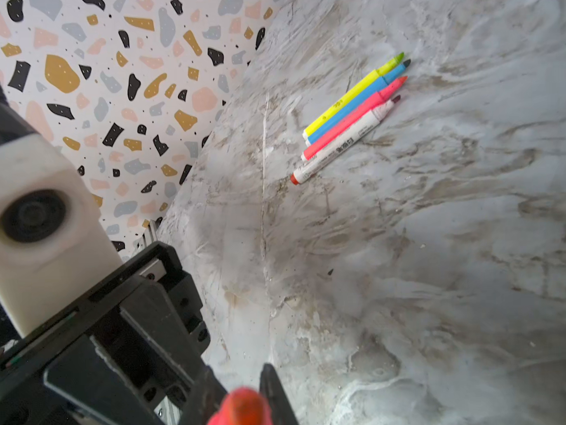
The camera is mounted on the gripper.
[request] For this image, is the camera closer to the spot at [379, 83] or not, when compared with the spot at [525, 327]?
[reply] nope
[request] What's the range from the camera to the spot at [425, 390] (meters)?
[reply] 0.191
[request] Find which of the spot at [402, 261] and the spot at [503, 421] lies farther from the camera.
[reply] spot at [402, 261]
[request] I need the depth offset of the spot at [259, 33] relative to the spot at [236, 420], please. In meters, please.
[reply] 0.607
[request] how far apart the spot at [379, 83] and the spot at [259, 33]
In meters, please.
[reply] 0.475
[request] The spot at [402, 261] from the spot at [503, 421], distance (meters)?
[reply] 0.098
